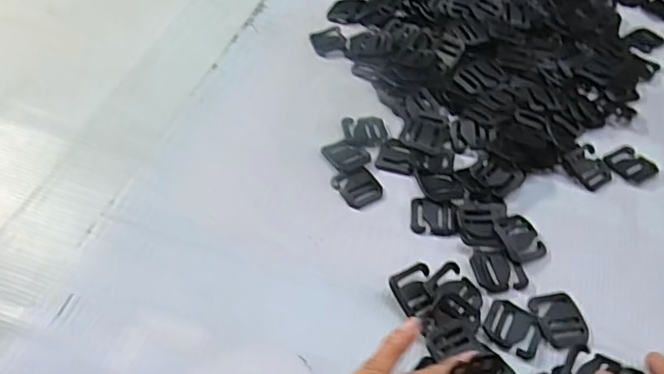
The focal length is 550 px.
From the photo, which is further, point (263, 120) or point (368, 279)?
point (263, 120)

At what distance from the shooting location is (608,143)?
1.470 feet

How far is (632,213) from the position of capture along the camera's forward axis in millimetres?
405

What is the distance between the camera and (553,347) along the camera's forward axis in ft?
1.100

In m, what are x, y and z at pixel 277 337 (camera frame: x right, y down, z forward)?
(-0.034, 0.093, 0.341)

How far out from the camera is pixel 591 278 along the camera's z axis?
1.206 ft

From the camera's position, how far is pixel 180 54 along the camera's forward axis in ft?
1.712

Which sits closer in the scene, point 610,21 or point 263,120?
point 263,120

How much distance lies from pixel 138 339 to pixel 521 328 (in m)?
0.237

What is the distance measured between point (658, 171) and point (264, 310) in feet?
1.053

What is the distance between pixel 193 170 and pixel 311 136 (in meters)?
0.097

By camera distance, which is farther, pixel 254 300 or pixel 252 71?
pixel 252 71

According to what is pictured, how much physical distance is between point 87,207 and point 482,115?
0.313 metres

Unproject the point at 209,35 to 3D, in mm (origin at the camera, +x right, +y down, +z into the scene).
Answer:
(-121, -150, 543)

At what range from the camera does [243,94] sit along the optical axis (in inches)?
19.11

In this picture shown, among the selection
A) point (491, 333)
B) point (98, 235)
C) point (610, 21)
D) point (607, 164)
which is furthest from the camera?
point (610, 21)

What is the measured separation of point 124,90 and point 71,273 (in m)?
0.189

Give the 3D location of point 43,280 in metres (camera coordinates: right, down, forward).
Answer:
(-0.190, 0.062, 0.363)

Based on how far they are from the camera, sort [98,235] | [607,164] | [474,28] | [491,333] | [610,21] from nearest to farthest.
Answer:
[491,333] → [98,235] → [607,164] → [474,28] → [610,21]

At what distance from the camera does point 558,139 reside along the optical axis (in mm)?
441

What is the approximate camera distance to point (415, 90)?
1.555ft

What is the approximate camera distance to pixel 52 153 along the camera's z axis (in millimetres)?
438

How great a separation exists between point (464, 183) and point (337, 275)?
12.2 centimetres
